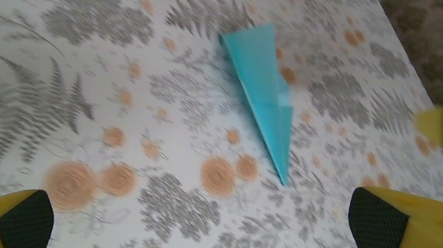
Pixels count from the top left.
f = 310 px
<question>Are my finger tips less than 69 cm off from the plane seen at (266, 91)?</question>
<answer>Yes.</answer>
